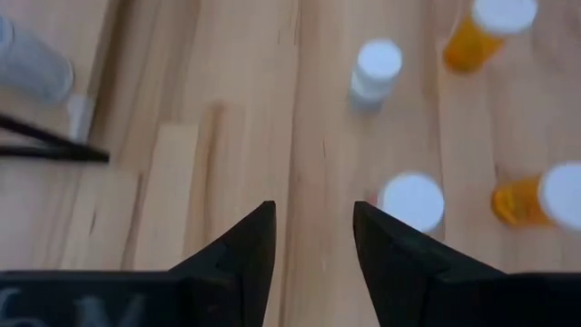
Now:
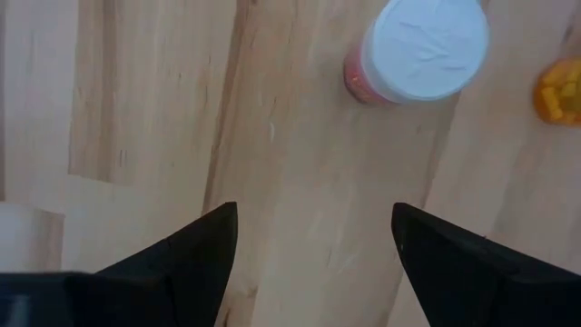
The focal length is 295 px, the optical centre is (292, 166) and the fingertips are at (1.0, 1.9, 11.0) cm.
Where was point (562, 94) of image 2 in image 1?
[509, 208]
